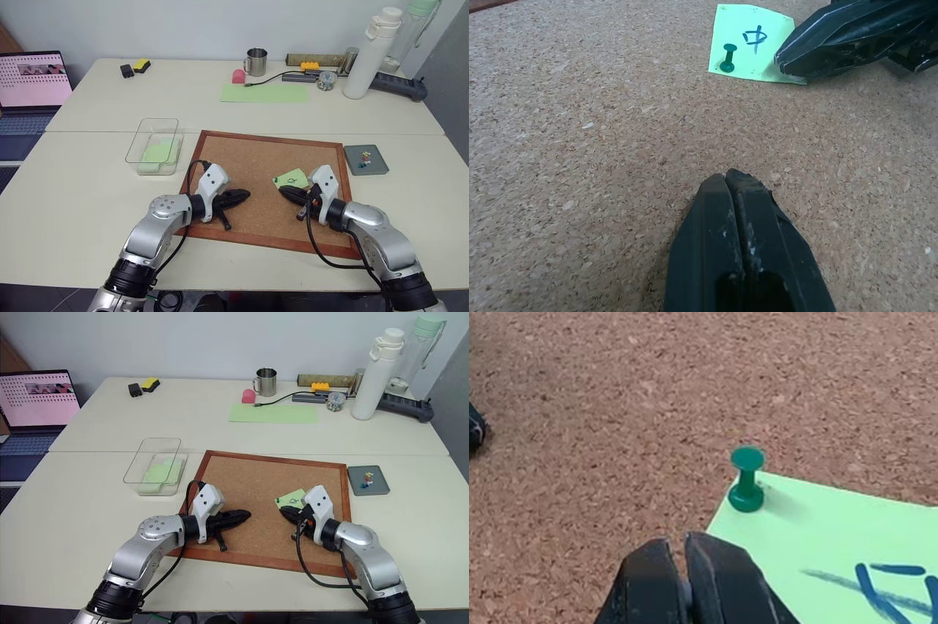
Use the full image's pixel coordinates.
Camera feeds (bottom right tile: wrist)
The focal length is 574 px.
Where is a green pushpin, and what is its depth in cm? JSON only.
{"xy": [747, 478], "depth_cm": 11.8}
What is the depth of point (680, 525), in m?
0.123
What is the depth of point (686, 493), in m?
0.130
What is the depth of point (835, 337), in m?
0.161
